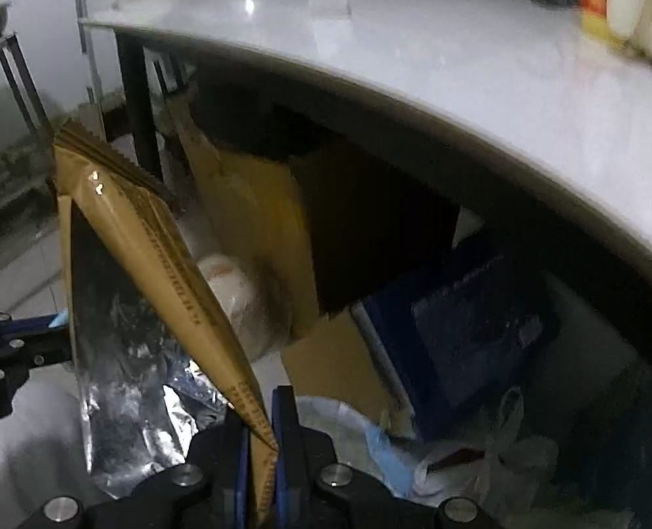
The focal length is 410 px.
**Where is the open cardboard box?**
The open cardboard box is under the table.

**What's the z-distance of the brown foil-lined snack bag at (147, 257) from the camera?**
87 mm

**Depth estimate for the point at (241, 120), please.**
505 mm

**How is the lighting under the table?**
It is dim and shadowy under the table, making things there hard to see.

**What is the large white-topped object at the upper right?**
Table

